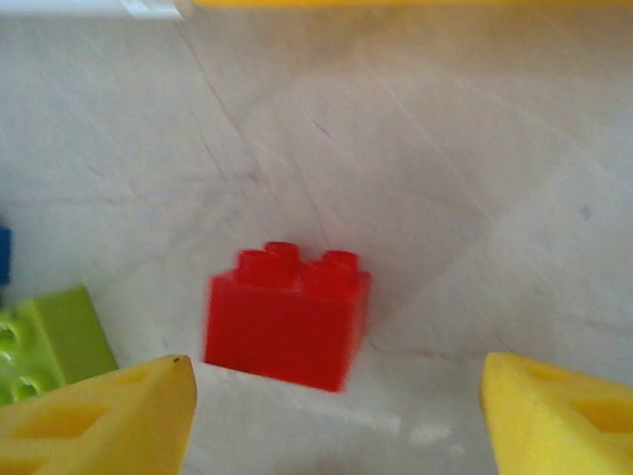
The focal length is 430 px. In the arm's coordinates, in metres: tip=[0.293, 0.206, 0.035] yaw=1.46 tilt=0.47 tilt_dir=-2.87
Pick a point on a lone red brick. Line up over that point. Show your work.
Lone red brick: pixel (287, 312)
Spot straight below the gripper: (336, 376)
Offset right in the image ≈ -0.010 m
Offset up in the image ≈ 0.015 m
Image right, in the arm's axes = (cos(yaw), sin(yaw)) = (cos(1.46), sin(1.46)) = (0.111, 0.994)
Image up, in the arm's axes = (-sin(yaw), cos(yaw)) = (-0.994, 0.111)
Move = offset right · image right + offset up · image up = -0.010 · (0.111, 0.994) + 0.015 · (-0.994, 0.111) = (-0.016, -0.008) m
Target = tip + move = (0.293, 0.206) + (-0.016, -0.008) = (0.277, 0.198) m
Length of the move = √((-0.016)² + (-0.008)²) = 0.018 m
Lined up already (within 0.02 m)? 0.018 < 0.02, so yes
